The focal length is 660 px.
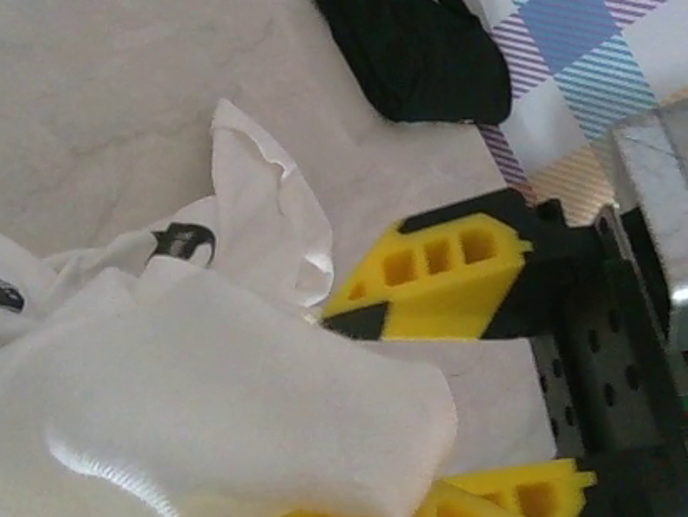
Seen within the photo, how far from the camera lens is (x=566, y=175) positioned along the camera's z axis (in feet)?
2.51

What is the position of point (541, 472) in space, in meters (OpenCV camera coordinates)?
(0.048, 0.052, 0.155)

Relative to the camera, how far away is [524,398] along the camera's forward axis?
59.8 cm

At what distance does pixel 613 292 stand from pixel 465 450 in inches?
14.87

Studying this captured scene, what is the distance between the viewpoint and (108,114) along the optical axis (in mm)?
429

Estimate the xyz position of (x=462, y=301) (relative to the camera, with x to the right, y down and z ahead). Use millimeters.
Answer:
(36, 13, 196)

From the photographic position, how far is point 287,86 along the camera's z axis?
55.2 centimetres

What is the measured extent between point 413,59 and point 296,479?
580 millimetres

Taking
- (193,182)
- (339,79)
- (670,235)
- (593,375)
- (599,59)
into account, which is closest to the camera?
(670,235)

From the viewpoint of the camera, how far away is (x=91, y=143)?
414 millimetres

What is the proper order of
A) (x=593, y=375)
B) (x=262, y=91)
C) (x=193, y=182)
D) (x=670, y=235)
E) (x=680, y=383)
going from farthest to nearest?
1. (x=262, y=91)
2. (x=193, y=182)
3. (x=593, y=375)
4. (x=680, y=383)
5. (x=670, y=235)

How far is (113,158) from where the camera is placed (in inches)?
16.50

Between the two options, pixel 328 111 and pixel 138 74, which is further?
pixel 328 111

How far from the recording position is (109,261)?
1.233 ft

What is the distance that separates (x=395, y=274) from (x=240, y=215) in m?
0.28

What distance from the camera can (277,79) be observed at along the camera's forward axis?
1.796ft

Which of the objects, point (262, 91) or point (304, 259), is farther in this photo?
point (262, 91)

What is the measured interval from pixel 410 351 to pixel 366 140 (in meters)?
0.20

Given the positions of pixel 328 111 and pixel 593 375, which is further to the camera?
pixel 328 111

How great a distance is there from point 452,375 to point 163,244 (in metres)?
0.27

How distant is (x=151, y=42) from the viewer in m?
0.48

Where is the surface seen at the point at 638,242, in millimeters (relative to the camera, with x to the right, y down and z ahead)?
(82, -4, 178)

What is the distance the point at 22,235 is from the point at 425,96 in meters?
0.38
